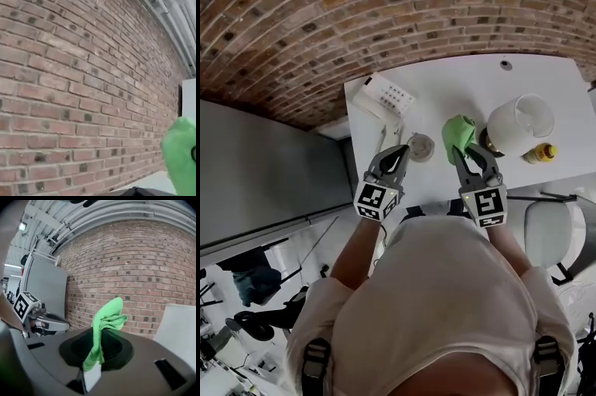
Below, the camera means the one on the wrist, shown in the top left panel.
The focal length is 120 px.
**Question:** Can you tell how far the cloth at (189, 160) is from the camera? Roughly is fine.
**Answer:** approximately 12cm

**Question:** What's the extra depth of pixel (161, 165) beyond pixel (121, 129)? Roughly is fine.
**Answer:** approximately 23cm

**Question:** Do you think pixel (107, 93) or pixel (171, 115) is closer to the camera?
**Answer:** pixel (107, 93)

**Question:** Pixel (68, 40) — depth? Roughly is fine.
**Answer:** approximately 57cm

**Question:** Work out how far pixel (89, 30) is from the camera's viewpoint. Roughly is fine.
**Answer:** approximately 65cm

